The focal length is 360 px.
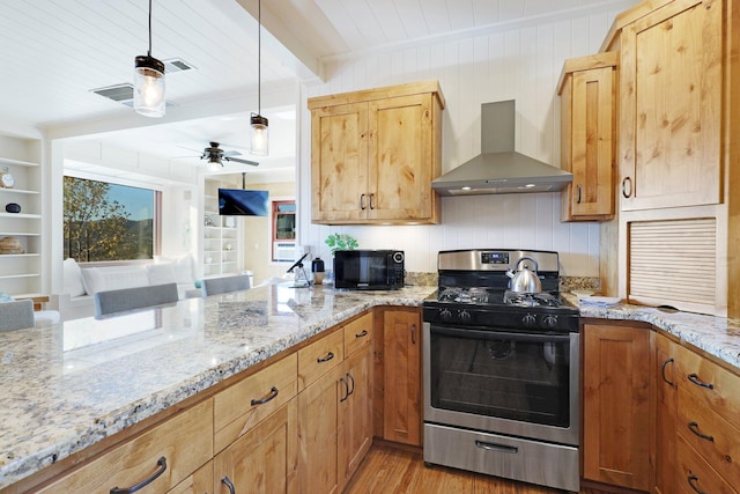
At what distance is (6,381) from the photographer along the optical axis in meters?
0.82

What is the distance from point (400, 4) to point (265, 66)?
51.8 inches

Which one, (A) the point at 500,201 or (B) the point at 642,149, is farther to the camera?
(A) the point at 500,201

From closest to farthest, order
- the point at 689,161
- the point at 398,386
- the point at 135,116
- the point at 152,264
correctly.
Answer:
the point at 689,161
the point at 398,386
the point at 135,116
the point at 152,264

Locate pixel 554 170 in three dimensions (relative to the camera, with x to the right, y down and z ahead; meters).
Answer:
(1.07, -0.44, 2.10)

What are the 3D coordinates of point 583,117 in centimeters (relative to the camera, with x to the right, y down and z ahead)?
(125, -76, 212)

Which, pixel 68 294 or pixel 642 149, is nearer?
pixel 642 149

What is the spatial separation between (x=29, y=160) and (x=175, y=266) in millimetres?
2287

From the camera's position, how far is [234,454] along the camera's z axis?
3.22 feet

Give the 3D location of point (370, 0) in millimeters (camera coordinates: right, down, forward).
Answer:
(4, -1526, 2240)

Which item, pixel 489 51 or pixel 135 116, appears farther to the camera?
pixel 135 116

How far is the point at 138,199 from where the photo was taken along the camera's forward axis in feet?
19.9

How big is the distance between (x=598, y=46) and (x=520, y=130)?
68cm

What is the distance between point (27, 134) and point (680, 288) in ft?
21.4

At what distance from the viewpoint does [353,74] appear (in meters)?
2.97

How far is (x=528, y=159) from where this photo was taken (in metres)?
2.25

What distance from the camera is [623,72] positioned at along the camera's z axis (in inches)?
75.5

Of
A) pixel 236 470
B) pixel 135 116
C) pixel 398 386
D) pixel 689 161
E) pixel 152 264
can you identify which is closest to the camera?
pixel 236 470

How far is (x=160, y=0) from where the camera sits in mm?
2213

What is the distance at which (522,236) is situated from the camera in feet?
8.36

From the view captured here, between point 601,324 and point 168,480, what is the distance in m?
1.89

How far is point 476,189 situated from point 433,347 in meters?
1.05

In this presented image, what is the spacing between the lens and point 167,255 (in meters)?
6.43
